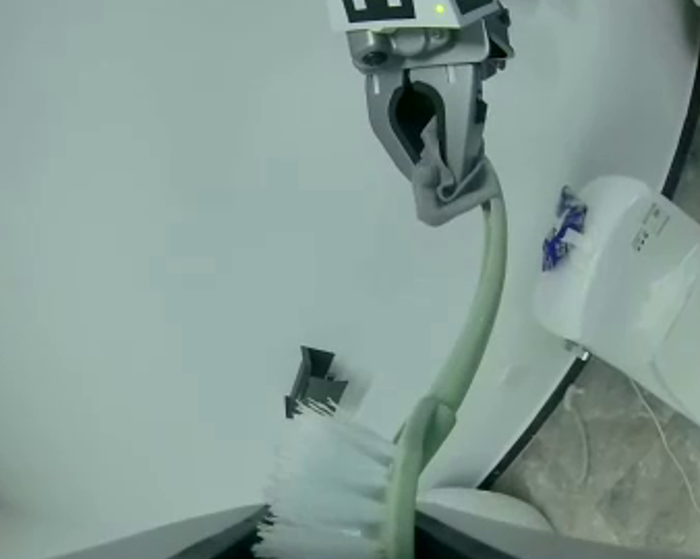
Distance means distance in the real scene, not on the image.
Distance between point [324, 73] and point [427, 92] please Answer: Around 52.1 centimetres.
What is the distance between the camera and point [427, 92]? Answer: Around 22.3 centimetres.
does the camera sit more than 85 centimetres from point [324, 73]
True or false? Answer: False.
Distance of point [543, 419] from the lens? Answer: Around 113.2 centimetres.
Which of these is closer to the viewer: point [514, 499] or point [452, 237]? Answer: Point [452, 237].
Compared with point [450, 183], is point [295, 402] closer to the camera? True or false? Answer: False.
